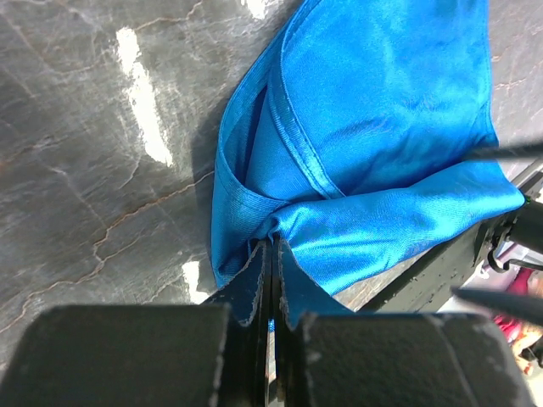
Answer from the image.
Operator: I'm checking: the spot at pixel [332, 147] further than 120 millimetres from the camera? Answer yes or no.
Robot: yes
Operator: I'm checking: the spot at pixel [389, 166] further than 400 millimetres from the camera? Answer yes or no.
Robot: no
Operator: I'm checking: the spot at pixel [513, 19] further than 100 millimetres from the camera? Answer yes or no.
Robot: yes
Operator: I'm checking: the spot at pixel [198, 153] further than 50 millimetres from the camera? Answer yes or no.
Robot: yes
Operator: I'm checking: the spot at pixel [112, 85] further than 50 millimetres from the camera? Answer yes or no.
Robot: yes
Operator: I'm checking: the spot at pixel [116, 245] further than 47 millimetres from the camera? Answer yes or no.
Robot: yes
